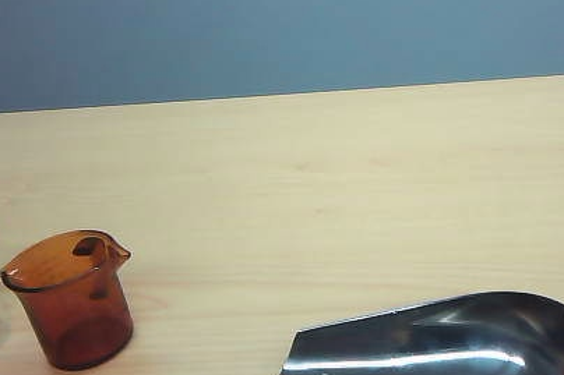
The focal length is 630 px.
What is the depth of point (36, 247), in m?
0.375
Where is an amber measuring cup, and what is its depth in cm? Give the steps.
Position in the image: (91, 301)
Edge pixels: (49, 237), (116, 353)
Apparent span = √((116 − 49)² + (353 − 237)²) = 134 px
Actual span ≈ 8.0 cm
Depth = focal length × actual span / apparent span = 630 × 8.0 / 134 = 37.6 cm
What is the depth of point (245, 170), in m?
0.580
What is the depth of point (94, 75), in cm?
195.5
